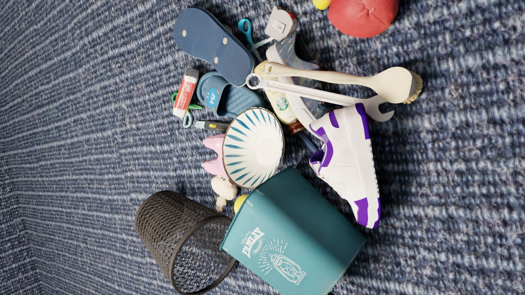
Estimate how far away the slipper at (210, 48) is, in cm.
87.7
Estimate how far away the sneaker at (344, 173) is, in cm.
67.4
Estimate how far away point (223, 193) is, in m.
0.95
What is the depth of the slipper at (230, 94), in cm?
89.3
